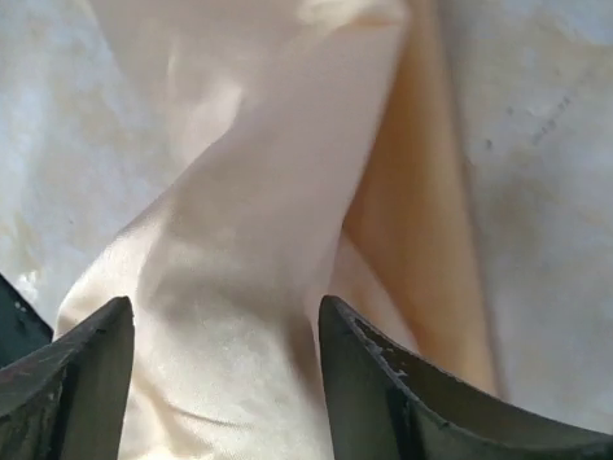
**Question:** Estimate depth: the spot at pixel column 363, row 109.
A) 17.1 centimeters
B) 31.9 centimeters
**Answer:** A

**Question:** Estimate depth: the spot at pixel column 75, row 36.
A) 60.6 centimeters
B) 27.8 centimeters
**Answer:** B

**Question:** Estimate depth: the spot at pixel column 292, row 14.
A) 20.5 centimeters
B) 9.6 centimeters
C) 2.1 centimeters
D) 4.5 centimeters
**Answer:** A

**Question:** Estimate depth: the spot at pixel column 424, row 143.
A) 42.0 centimeters
B) 9.2 centimeters
C) 19.7 centimeters
**Answer:** C

**Question:** Estimate depth: the spot at pixel column 266, row 411.
A) 14.5 centimeters
B) 40.8 centimeters
C) 24.3 centimeters
D) 8.6 centimeters
**Answer:** A

**Question:** Estimate depth: the spot at pixel column 489, row 315.
A) 12.3 centimeters
B) 19.7 centimeters
**Answer:** B

**Question:** Camera distance of the spot at pixel column 302, row 40?
A) 172.1 centimeters
B) 83.5 centimeters
C) 40.5 centimeters
D) 19.6 centimeters
**Answer:** D

**Question:** Please estimate how far the spot at pixel column 75, row 36 lies from the spot at pixel column 292, row 14.
A) 20.3 centimeters
B) 13.7 centimeters
**Answer:** B

